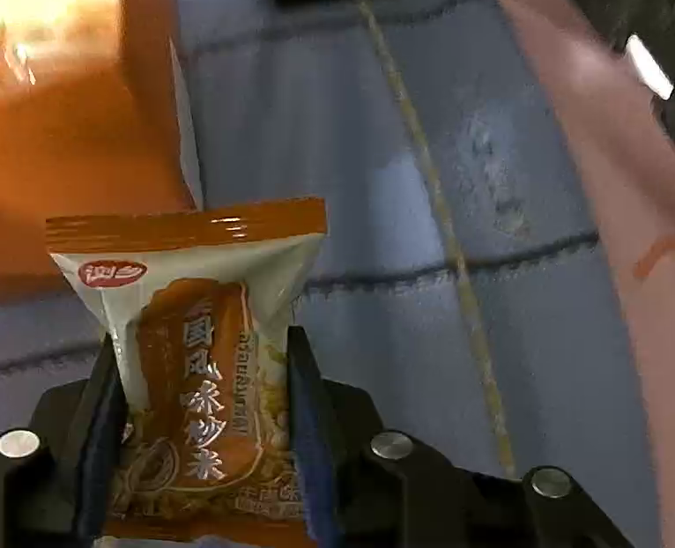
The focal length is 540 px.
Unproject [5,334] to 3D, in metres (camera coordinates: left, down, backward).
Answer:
(0.141, 0.030, -0.204)

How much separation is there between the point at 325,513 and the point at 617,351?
0.557ft

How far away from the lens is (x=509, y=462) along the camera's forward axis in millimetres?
183

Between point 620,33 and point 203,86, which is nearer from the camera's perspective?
point 620,33

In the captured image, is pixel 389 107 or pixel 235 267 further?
pixel 389 107

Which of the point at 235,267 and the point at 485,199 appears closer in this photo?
the point at 235,267

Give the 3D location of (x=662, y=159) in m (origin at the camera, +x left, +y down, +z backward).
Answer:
(-0.174, -0.050, -0.245)

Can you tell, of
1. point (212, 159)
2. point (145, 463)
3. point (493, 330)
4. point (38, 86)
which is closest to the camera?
point (145, 463)

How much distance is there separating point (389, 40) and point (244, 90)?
88mm

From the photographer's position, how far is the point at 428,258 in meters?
0.221

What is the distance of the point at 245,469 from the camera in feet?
0.315

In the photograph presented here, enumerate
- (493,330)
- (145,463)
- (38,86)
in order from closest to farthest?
(145,463)
(38,86)
(493,330)

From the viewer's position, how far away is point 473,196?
0.771ft

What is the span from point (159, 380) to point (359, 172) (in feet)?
0.539

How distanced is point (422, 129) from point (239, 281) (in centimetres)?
17.7

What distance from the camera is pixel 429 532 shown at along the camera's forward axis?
6.8 centimetres

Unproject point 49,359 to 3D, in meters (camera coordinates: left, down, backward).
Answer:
(0.115, 0.038, -0.199)

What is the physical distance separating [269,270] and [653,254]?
0.654 ft

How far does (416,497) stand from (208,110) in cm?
23.5

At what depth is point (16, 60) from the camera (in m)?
0.257

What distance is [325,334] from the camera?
0.678 ft

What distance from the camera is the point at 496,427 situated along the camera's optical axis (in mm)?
189

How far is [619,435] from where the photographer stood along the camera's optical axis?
185mm
